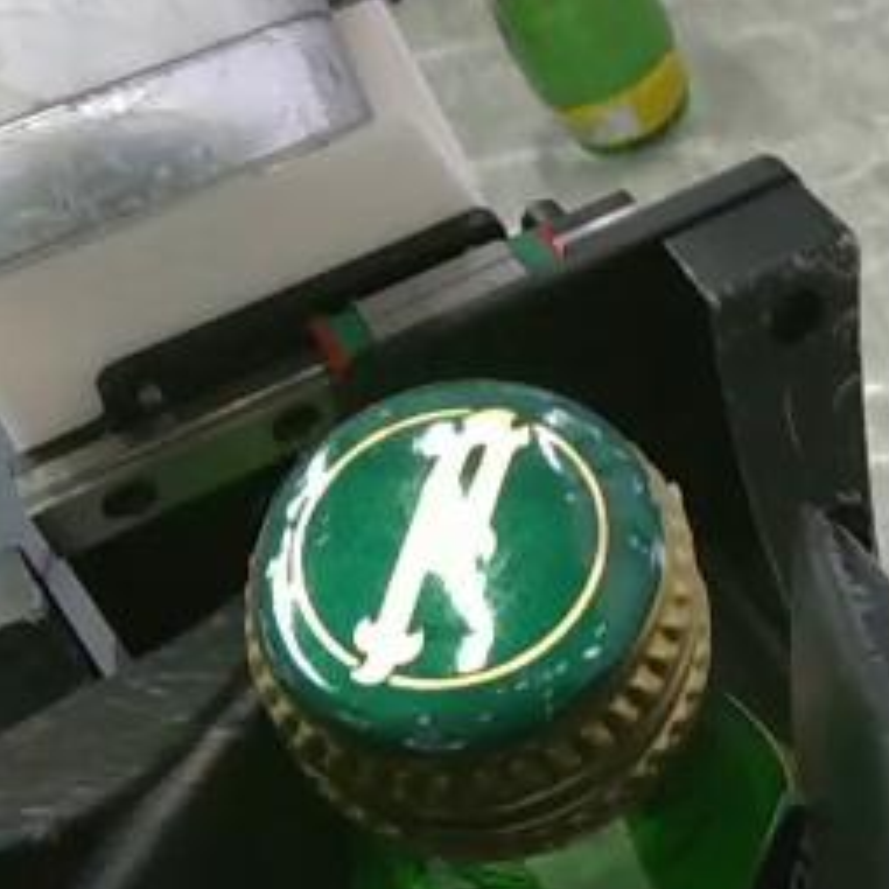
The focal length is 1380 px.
Prompt: Camera-to-green bottle at <582, 15> range? Give it in millimetres. Tell me briefly.
Response: About 563 millimeters.

Prompt: how wide would u say the green cap at <481, 621> is
Give it in millimetres. Tell me briefly.
Response: My estimate is 32 millimeters.

Prompt: Need depth of the green cap at <481, 621> from the camera. Give it in millimetres. Tell me briefly.
Response: The camera is 90 millimeters from the green cap at <481, 621>.

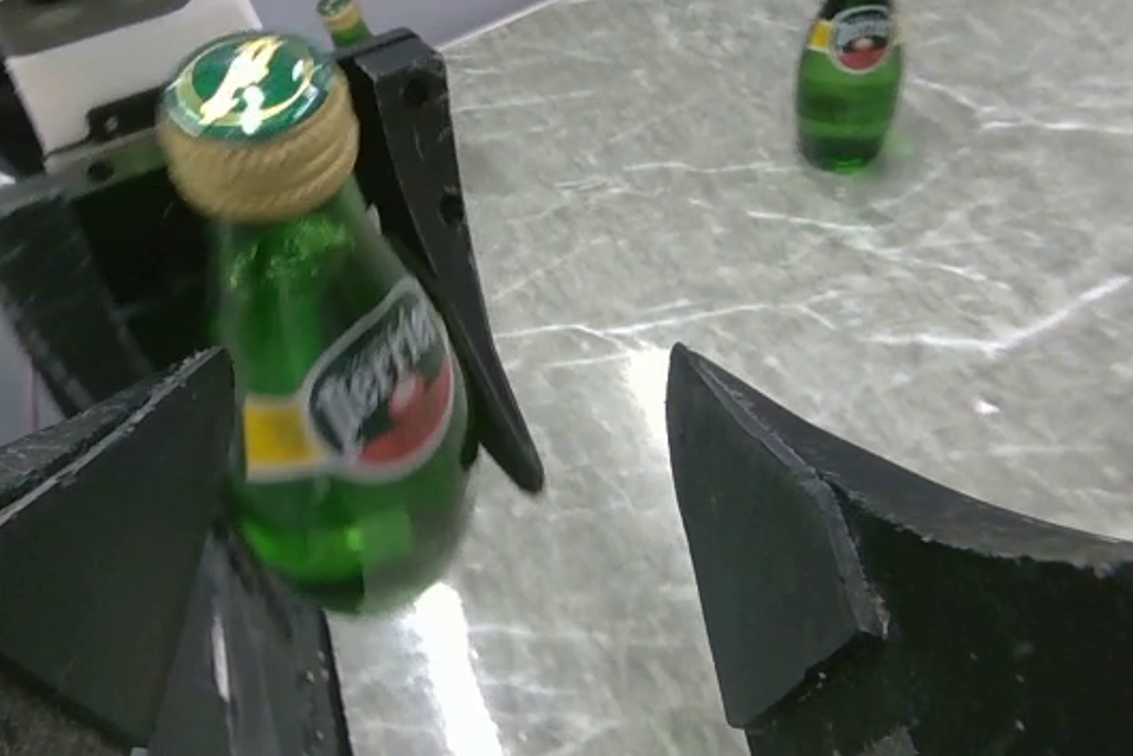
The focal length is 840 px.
Prompt: Camera-to-green cap at <248, 86> range? Give it in millimetres. Tell me briefly.
Response: About 131 millimeters.

Prompt: Need depth of the green bottle at <342, 18> from the camera. Give it in millimetres. Tell me briefly.
Response: The camera is 568 millimeters from the green bottle at <342, 18>.

